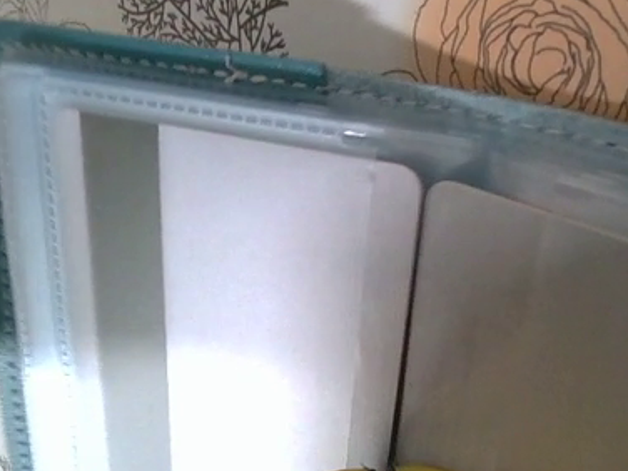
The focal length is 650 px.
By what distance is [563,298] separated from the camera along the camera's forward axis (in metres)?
0.068

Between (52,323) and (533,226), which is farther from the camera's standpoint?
(52,323)

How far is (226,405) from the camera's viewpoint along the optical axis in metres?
0.100

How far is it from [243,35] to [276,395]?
0.190ft

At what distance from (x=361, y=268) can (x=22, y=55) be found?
0.178ft

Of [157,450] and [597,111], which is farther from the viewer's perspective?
[157,450]

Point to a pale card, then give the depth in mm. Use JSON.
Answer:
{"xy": [274, 334], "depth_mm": 92}

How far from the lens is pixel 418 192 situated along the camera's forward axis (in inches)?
2.99

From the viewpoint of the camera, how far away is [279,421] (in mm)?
96

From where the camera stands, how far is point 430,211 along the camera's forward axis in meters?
0.076

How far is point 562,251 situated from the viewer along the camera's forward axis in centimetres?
6.7

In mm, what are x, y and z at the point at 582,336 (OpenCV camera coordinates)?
(29, 11, 67)

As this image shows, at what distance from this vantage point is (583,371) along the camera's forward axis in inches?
2.66

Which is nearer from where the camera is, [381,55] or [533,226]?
[533,226]

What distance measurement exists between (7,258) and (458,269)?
0.233ft

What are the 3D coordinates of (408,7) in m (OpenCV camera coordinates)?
(0.013, -0.030, 0.086)

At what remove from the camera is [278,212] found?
0.086m
